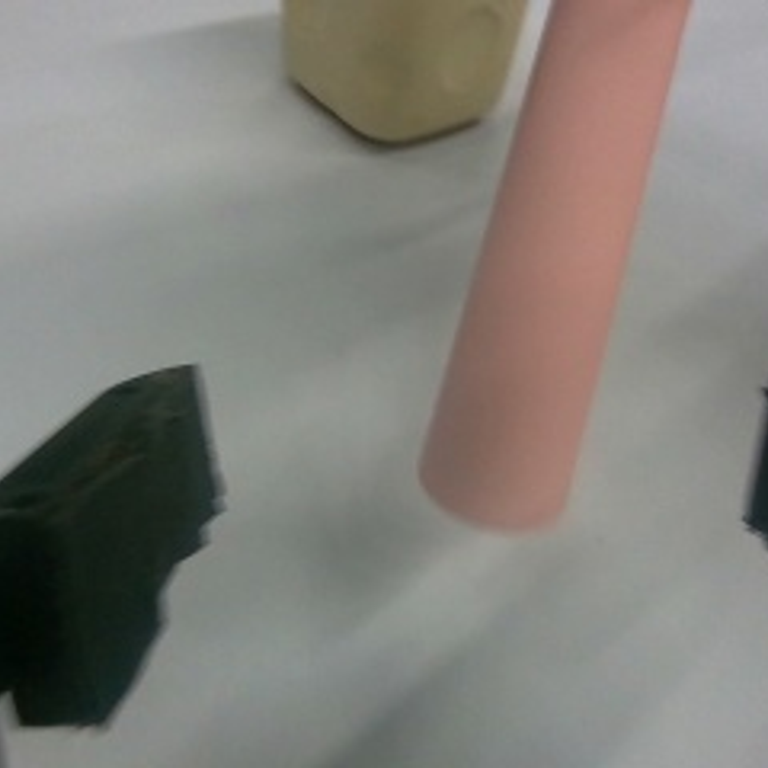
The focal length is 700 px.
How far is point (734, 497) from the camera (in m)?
0.21
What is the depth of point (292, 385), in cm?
20.9
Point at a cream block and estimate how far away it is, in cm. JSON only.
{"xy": [404, 62], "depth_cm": 26.1}
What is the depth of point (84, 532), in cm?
6.5
